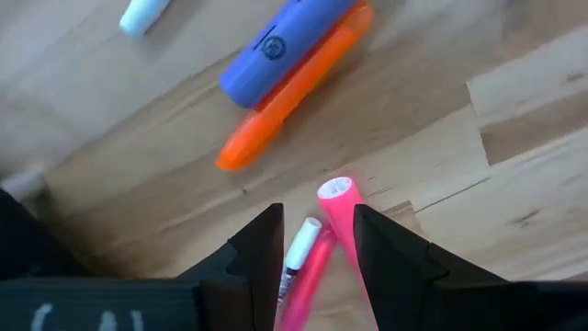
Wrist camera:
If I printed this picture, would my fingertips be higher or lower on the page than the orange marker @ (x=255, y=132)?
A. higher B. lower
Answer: B.
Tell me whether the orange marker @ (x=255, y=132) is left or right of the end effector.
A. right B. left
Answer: B.
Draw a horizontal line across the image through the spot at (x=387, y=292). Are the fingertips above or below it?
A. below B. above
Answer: B.
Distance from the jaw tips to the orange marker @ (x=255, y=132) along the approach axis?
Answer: 2.4 cm.
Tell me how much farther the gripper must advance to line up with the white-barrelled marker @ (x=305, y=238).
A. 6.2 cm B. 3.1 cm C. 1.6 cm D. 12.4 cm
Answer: B.
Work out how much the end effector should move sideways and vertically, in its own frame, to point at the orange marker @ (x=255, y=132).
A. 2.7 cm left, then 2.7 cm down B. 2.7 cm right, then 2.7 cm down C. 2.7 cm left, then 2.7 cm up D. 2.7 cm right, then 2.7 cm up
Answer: C.
